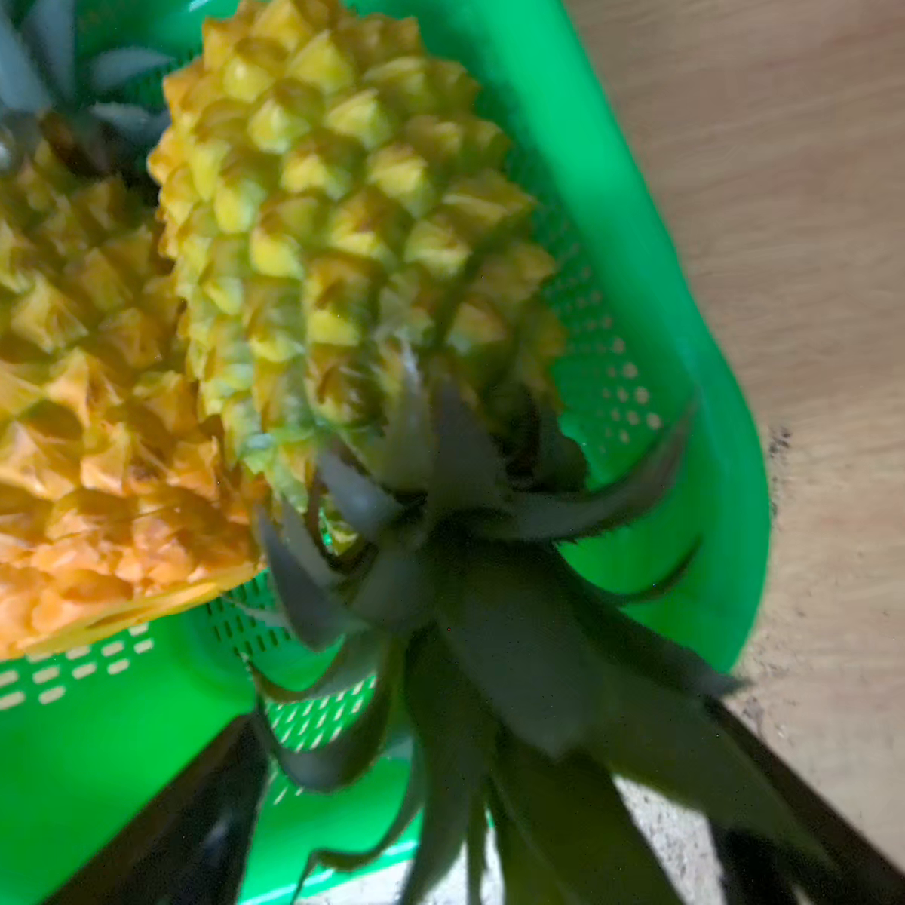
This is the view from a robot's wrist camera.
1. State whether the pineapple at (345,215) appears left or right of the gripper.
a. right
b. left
b
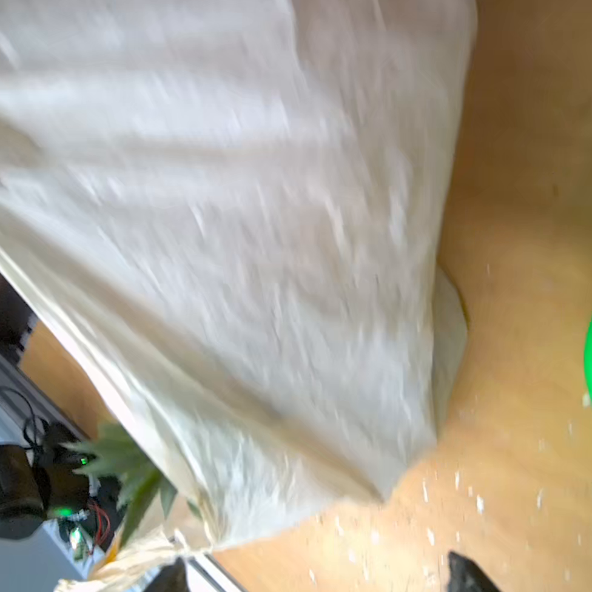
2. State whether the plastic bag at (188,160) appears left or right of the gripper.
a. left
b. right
a
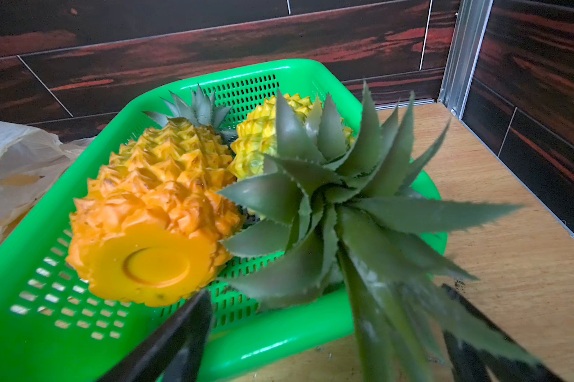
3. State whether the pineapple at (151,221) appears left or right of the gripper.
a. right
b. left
b
